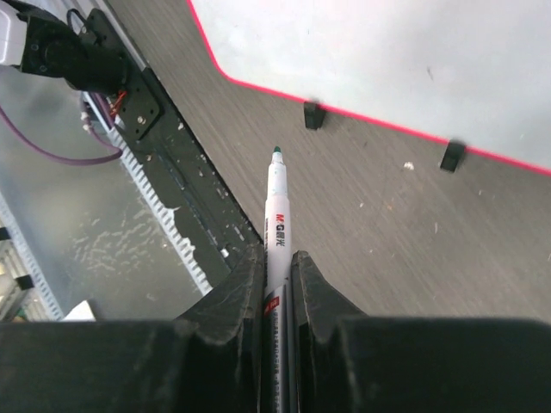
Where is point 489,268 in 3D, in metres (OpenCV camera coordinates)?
(0.197, 0.057, 0.334)

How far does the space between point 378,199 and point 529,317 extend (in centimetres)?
17.2

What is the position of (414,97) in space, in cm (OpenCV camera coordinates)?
(11.3, -8.8, 29.8)

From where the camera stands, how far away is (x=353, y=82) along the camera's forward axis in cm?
32.1

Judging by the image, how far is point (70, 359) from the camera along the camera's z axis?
0.107ft

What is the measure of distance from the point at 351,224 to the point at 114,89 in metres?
0.38

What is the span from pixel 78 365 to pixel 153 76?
1.784 feet

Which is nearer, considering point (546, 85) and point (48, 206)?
point (546, 85)

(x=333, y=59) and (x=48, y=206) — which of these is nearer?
(x=333, y=59)

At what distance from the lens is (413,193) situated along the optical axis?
0.36 metres

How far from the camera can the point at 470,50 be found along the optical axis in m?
0.24

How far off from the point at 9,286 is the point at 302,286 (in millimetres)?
843

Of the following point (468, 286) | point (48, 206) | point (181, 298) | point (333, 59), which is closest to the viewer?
point (333, 59)

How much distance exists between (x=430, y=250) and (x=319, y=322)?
0.32m

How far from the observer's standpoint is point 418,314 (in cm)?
37.2

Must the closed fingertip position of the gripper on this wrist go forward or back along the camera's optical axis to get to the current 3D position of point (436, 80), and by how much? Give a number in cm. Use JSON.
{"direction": "forward", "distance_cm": 12.4}

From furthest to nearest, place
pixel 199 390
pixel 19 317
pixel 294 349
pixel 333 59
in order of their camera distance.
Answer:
pixel 19 317 → pixel 333 59 → pixel 294 349 → pixel 199 390

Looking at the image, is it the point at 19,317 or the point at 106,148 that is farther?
the point at 19,317

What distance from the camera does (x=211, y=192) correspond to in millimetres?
490

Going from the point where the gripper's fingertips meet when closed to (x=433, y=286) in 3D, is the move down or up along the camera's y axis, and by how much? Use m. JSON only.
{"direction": "down", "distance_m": 0.059}

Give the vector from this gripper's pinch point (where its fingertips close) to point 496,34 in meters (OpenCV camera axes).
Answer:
(0.134, -0.126, 0.074)

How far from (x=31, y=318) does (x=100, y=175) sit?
1.298 feet

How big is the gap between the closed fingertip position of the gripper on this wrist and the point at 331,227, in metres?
0.27

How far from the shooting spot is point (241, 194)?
46.7 cm

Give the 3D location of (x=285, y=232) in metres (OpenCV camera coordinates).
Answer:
(0.004, 0.010, 0.139)

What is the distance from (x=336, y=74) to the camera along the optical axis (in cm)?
32.7

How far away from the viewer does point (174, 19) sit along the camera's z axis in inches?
19.12
